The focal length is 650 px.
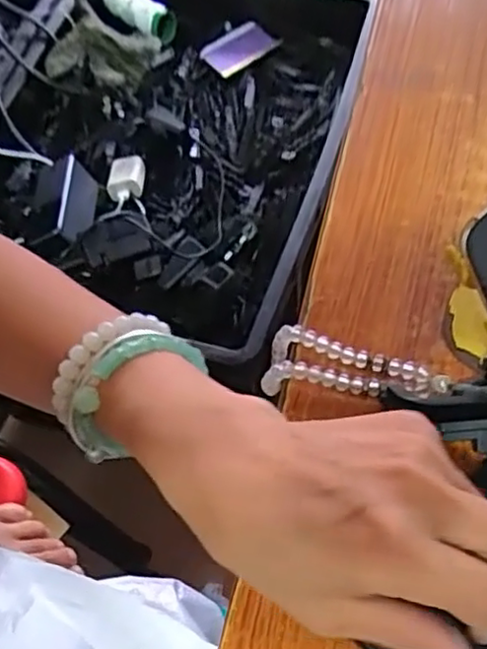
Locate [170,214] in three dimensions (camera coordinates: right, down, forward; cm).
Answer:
(-8.6, -12.0, 85.5)

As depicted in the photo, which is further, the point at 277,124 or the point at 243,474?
the point at 277,124

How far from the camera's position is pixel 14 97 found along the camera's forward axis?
3.162 ft

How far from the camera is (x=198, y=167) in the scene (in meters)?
0.881

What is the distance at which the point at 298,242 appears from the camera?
0.740m

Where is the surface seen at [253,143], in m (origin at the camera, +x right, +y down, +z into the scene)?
(0.018, -0.212, 0.901)

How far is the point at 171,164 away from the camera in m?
0.900

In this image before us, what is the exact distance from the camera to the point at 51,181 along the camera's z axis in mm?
865

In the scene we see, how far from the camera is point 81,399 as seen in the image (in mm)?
260

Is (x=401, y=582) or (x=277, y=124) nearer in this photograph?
(x=401, y=582)

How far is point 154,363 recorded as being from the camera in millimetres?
265

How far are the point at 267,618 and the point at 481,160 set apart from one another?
0.276 metres

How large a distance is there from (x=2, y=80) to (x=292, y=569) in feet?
3.095

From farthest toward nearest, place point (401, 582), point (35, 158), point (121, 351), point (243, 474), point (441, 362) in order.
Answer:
1. point (35, 158)
2. point (441, 362)
3. point (121, 351)
4. point (243, 474)
5. point (401, 582)

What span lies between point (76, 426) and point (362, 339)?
139 mm

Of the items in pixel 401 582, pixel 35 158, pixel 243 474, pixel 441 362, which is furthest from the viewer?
pixel 35 158

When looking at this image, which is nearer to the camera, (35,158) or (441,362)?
(441,362)

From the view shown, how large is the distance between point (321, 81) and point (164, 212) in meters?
0.300

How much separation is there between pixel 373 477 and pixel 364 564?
1.04 inches

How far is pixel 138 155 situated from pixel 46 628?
25.41 inches

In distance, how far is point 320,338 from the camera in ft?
1.014

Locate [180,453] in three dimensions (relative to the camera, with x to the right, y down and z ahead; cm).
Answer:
(-2.1, 4.7, 22.2)

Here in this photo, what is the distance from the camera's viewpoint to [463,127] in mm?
400
